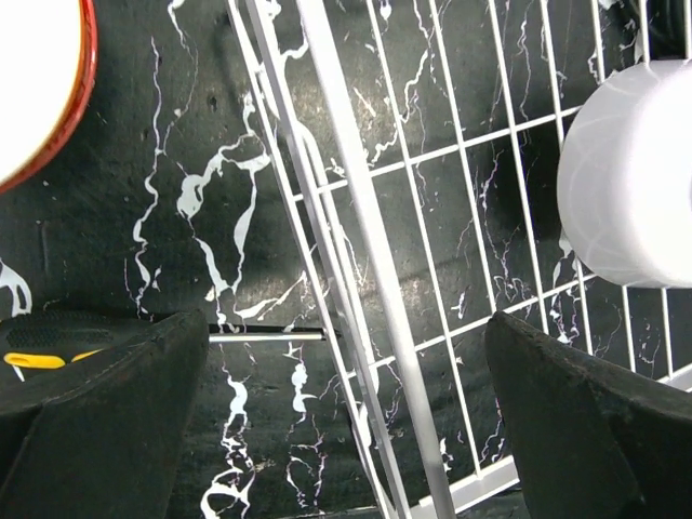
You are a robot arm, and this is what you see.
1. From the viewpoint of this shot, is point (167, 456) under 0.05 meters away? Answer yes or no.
no
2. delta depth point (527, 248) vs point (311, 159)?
The front-to-back separation from point (311, 159) back to point (527, 248) is 0.046 meters.
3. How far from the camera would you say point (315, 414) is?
The camera sees point (315, 414) at a depth of 0.264 meters.
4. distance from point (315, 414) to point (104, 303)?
The estimated distance from point (104, 303) to point (315, 414) is 0.125 meters.
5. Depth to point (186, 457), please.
The distance between the lens and point (186, 457) is 0.248 meters.
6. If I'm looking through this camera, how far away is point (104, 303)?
The range from the camera to point (104, 303) is 0.222 meters.
